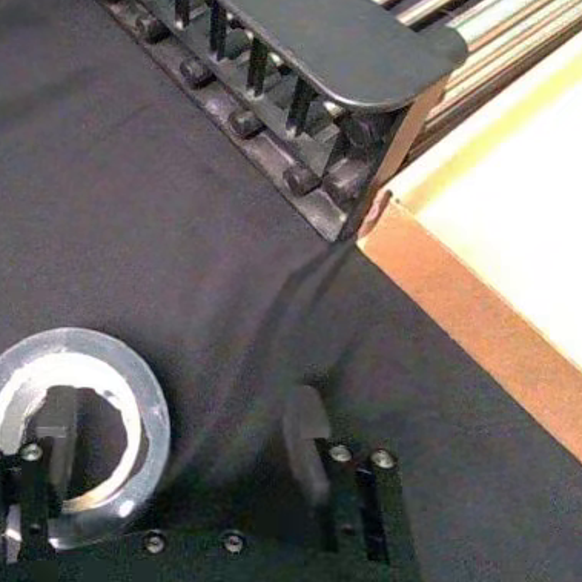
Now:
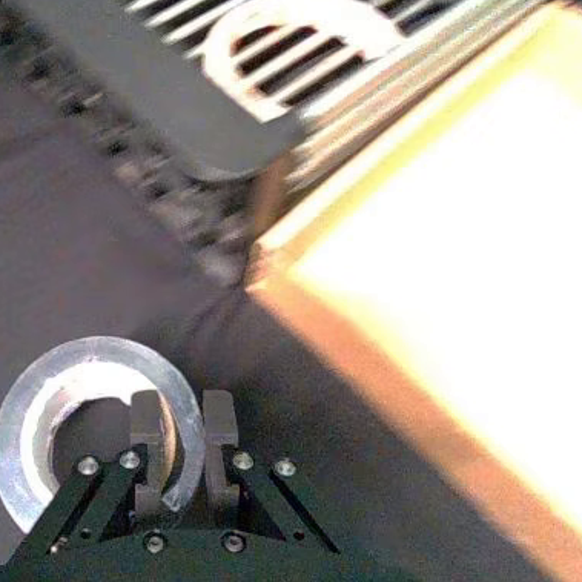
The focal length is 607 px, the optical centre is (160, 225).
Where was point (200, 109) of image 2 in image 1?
[334, 24]
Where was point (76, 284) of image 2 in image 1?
[157, 232]
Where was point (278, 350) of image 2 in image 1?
[388, 316]
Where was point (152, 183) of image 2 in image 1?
[245, 121]
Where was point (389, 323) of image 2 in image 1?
[519, 291]
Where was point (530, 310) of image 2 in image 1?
out of view
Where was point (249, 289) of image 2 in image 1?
[354, 245]
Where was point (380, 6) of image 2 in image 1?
out of view
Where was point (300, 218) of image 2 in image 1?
[430, 165]
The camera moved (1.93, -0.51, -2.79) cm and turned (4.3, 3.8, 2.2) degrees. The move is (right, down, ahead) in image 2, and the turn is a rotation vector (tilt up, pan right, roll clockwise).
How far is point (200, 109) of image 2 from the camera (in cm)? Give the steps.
Same point in image 1: (334, 24)
Lens distortion: small
Corrected for the turn = (334, 24) rotated by (-4.3, -3.8, -2.2) degrees = (281, 71)
Parallax in x = 281 − 200 = 81 px
Pixels from centre = 281 − 160 = 121 px
Depth = (focal length × move right − pixels from centre × move ahead) ÷ parallax = (607 × 1.93 − 121 × (-2.79)) ÷ 81 = (1171.51 − (-337.59)) ÷ 81 = 1509.1 ÷ 81 = 18.6 cm
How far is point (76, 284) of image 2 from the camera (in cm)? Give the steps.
Same point in image 1: (157, 232)
Lens distortion: small
Corrected for the turn = (157, 232) rotated by (-4.3, -3.8, -2.2) degrees = (118, 279)
Parallax in x = 118 − 76 = 42 px
Pixels from centre = 118 − 160 = -42 px
Depth = (focal length × move right − pixels from centre × move ahead) ÷ parallax = (607 × 1.93 − (-42) × (-2.79)) ÷ 42 = (1171.51 − 117.18) ÷ 42 = 1054.33 ÷ 42 = 25.1 cm
